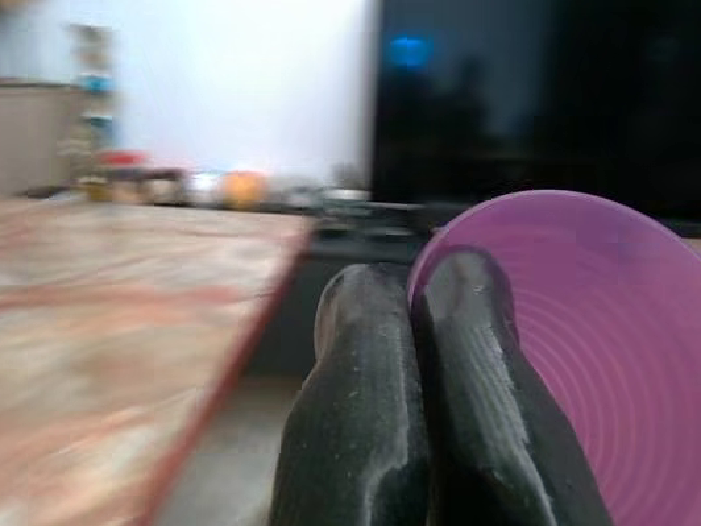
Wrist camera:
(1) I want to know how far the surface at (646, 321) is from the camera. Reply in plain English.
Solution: 0.116 metres from the camera.
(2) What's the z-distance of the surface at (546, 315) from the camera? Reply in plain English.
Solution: I'd estimate 0.128 metres.
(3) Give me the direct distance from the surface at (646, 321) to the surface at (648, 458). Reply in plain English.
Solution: It's about 0.029 metres.
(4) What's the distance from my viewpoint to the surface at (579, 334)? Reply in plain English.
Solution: It's 0.125 metres away.
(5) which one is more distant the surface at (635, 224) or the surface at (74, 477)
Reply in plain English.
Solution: the surface at (74, 477)
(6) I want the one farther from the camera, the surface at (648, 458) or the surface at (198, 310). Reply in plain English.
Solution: My answer is the surface at (198, 310).
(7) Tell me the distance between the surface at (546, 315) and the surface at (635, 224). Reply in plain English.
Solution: My estimate is 0.030 metres.
